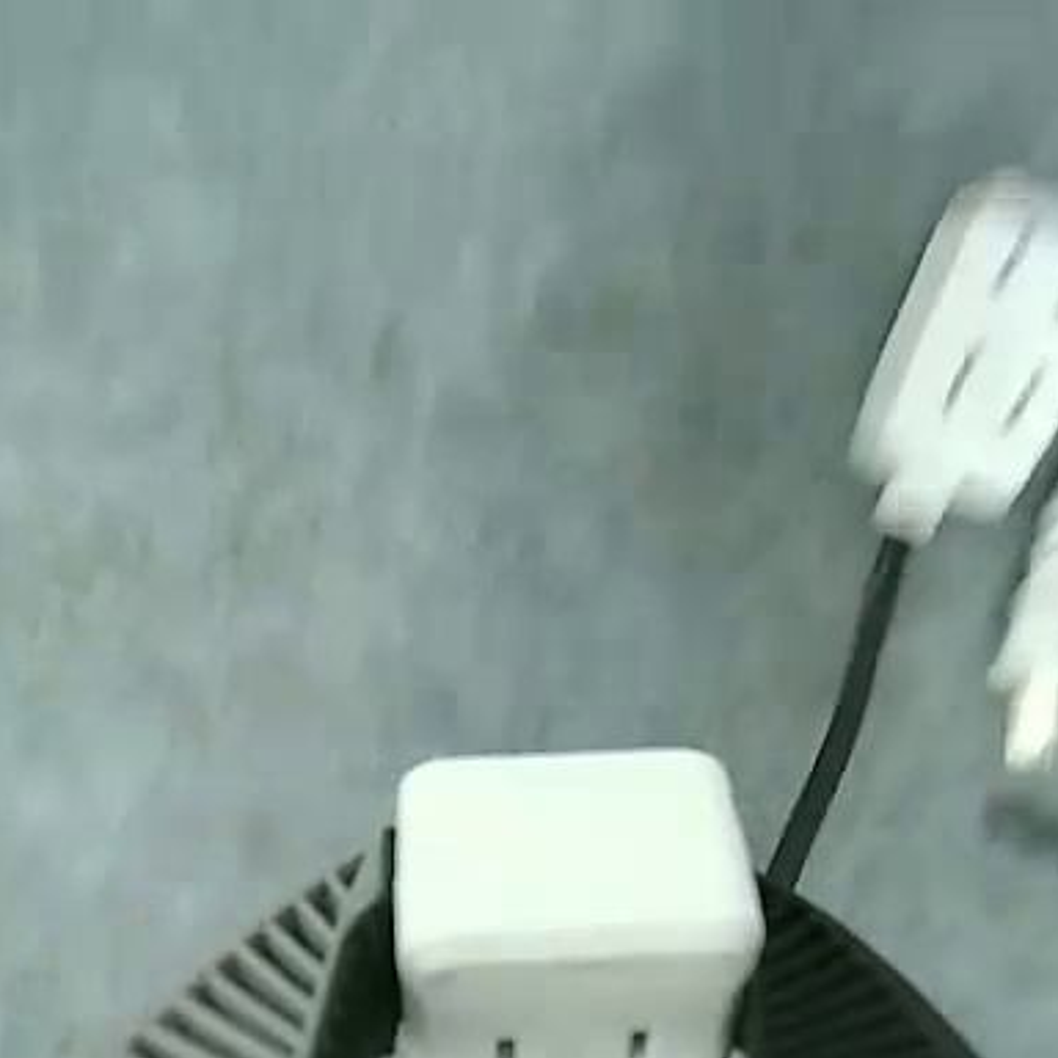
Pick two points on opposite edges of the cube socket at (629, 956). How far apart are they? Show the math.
Actual size ≈ 3.1 cm
Endpoints: (398, 967), (759, 950)
Size in the image = sqrt((759 - 398)^2 + (967 - 950)^2) = 361 px
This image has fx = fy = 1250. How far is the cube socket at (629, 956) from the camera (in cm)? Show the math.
Distance = focal length * actual size / size in the image = 1250 * 3.1 / 361 = 10.7 cm
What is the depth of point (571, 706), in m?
0.223
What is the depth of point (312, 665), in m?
0.218
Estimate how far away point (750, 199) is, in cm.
20.8
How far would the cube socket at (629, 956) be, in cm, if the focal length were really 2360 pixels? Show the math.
Distance = focal length * actual size / size in the image = 2360 * 3.1 / 361 = 20.3 cm
